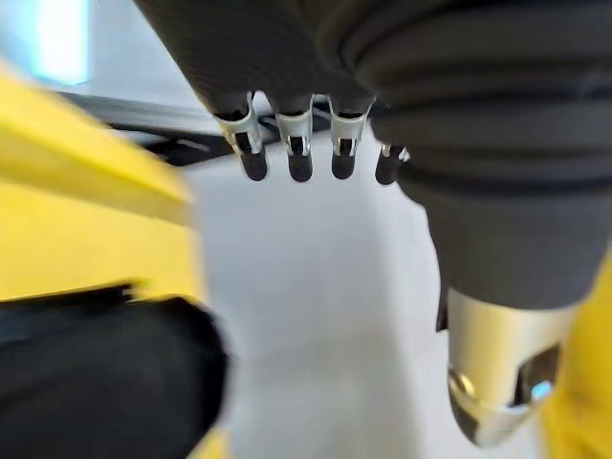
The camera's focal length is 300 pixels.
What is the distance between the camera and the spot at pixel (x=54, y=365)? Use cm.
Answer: The z-distance from the camera to the spot at pixel (x=54, y=365) is 16.4 centimetres.
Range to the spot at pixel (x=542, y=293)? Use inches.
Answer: In this image, the depth of the spot at pixel (x=542, y=293) is roughly 2.5 inches.
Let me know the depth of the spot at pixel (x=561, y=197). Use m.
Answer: The spot at pixel (x=561, y=197) sits 0.050 metres from the camera.
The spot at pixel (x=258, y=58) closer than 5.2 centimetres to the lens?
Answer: No
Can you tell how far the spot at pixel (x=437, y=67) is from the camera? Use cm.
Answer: The distance from the camera to the spot at pixel (x=437, y=67) is 5.0 centimetres.
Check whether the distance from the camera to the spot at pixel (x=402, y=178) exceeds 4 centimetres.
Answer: Yes
